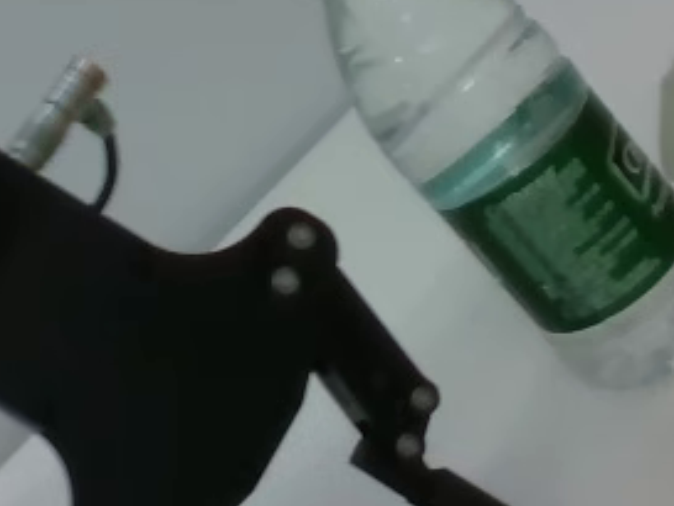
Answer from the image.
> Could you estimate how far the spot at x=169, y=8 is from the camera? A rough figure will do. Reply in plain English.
It's roughly 867 mm from the lens.
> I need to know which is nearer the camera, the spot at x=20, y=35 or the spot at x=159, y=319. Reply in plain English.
Looks like the spot at x=159, y=319.
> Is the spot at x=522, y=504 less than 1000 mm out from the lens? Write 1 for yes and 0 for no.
1
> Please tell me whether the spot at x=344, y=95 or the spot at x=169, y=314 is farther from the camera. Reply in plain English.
Farther: the spot at x=344, y=95
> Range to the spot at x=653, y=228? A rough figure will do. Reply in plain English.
The depth is 447 mm.
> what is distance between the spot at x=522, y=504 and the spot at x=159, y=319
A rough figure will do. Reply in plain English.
Around 202 mm, point to point.
